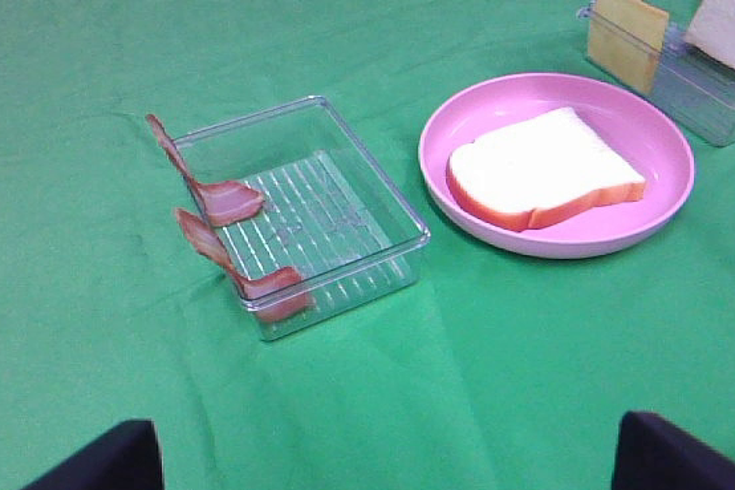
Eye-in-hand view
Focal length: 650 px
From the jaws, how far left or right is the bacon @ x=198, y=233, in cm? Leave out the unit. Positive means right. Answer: -10.9
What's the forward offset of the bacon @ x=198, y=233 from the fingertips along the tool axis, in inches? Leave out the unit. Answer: 11.0
